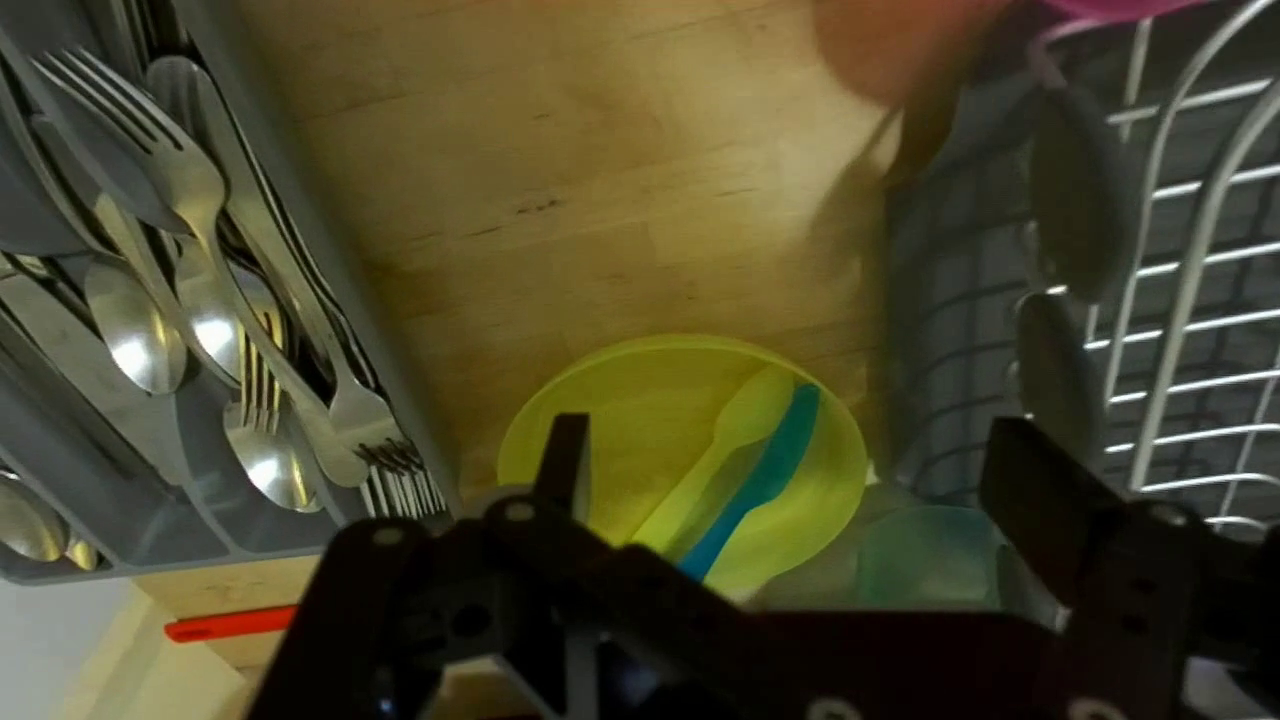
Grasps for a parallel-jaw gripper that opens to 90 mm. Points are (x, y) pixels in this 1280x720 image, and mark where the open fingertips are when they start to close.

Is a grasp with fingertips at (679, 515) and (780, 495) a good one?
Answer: No

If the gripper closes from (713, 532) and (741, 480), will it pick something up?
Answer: No

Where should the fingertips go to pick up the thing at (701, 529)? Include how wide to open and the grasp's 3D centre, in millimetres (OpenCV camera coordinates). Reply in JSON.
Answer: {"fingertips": [[699, 497], [751, 519]], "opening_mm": 36, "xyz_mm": [43, 79, 396]}

